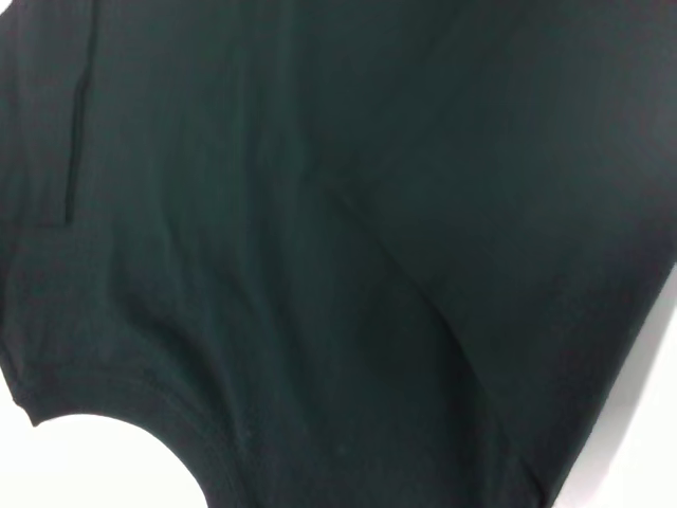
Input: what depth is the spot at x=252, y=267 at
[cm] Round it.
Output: 31cm
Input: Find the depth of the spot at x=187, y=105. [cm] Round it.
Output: 35cm
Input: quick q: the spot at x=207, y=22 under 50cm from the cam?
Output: yes
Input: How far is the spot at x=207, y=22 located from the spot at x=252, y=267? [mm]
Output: 141mm
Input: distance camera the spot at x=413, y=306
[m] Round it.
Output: 0.28m
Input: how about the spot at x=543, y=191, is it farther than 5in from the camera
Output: yes
